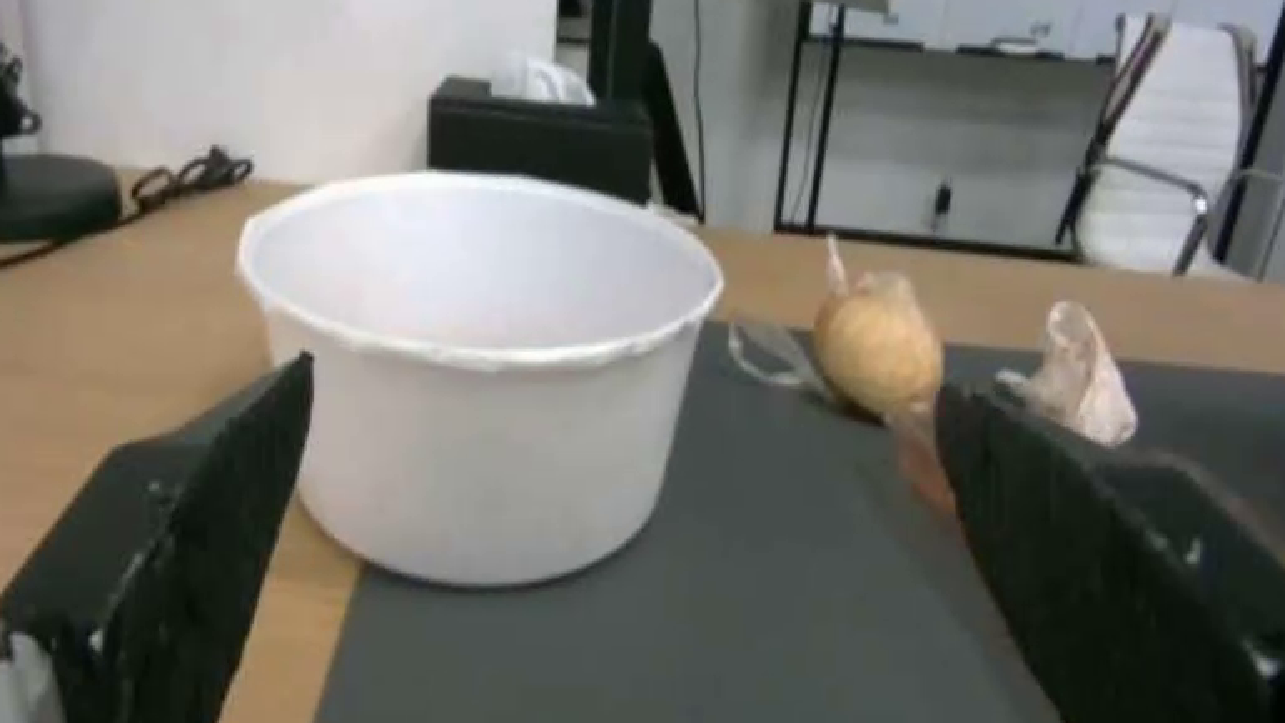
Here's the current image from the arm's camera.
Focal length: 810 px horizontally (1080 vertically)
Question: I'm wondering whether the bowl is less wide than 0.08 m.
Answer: no

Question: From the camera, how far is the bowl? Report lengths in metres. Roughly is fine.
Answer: Maybe 0.29 m.

